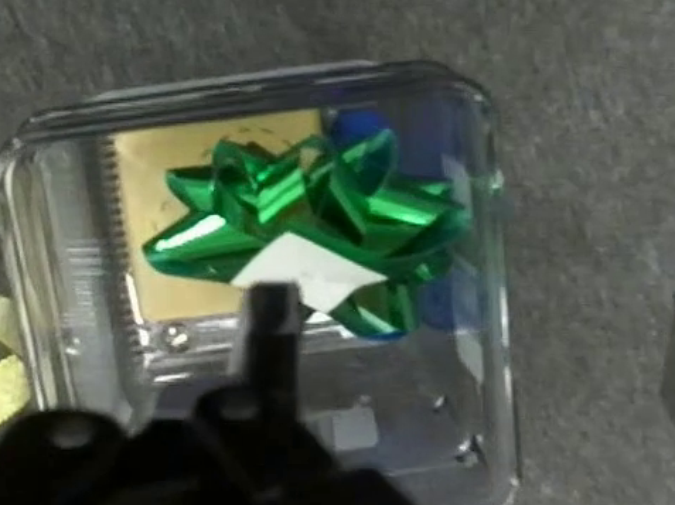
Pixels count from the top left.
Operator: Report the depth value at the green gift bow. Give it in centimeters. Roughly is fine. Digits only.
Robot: 22
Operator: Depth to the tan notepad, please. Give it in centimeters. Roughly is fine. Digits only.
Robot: 25
